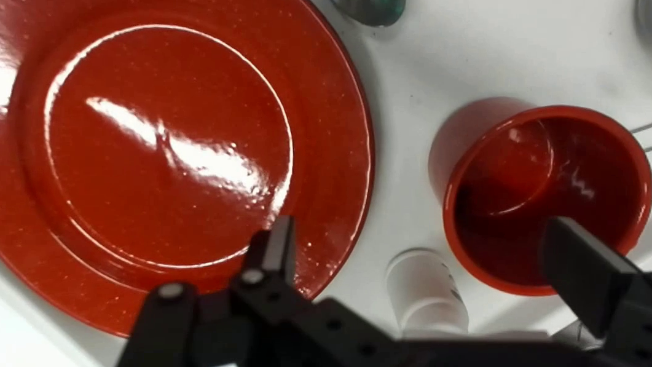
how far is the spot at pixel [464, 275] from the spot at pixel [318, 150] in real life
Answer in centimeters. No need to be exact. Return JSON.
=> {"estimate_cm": 13}
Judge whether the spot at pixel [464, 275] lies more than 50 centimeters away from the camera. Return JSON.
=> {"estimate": false}
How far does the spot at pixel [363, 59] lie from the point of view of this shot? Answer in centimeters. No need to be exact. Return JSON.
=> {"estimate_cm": 26}
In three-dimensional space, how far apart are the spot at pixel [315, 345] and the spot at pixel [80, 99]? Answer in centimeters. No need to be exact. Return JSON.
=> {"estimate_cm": 26}
